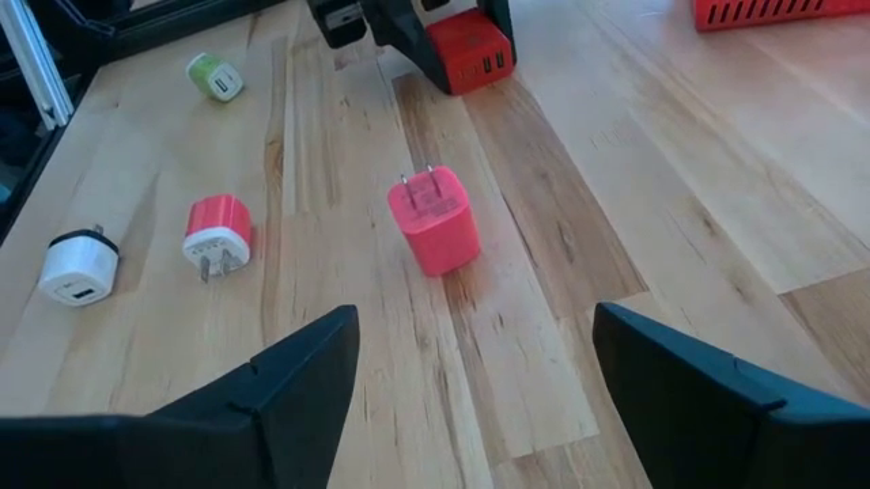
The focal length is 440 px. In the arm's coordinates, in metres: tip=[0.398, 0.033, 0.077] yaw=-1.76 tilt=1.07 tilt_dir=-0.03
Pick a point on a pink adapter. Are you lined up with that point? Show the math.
Pink adapter: at (435, 223)
Going straight down, the gripper lands at: (530, 423)
Offset right in the image ≈ -0.027 m
Offset up in the image ≈ 0.074 m
Image right, in the arm's axes = (cos(yaw), sin(yaw)) = (cos(-1.76), sin(-1.76)) = (-0.188, -0.982)
Image up, in the arm's axes = (-sin(yaw), cos(yaw)) = (0.982, -0.188)
Move = offset right × image right + offset up × image up = -0.027 × (-0.188, -0.982) + 0.074 × (0.982, -0.188) = (0.078, 0.013) m
New position = tip + move = (0.398, 0.033) + (0.078, 0.013) = (0.476, 0.046) m
Length of the move = √(0.078² + 0.013²) = 0.079 m
Lined up (within 0.02 m)? 0.079 ≥ 0.02, so no
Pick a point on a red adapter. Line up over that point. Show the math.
Red adapter: at (468, 57)
Going straight down, the gripper lands at: (530, 423)
Offset right in the image ≈ -0.010 m
Offset up in the image ≈ 0.228 m
Image right, in the arm's axes = (cos(yaw), sin(yaw)) = (cos(-1.76), sin(-1.76)) = (-0.188, -0.982)
Image up, in the arm's axes = (-sin(yaw), cos(yaw)) = (0.982, -0.188)
Move = offset right × image right + offset up × image up = -0.010 × (-0.188, -0.982) + 0.228 × (0.982, -0.188) = (0.226, -0.033) m
New position = tip + move = (0.398, 0.033) + (0.226, -0.033) = (0.624, 0.000) m
Length of the move = √(0.226² + (-0.033)²) = 0.228 m
Lined up to begin with (within 0.02 m)? 0.228 ≥ 0.02, so no
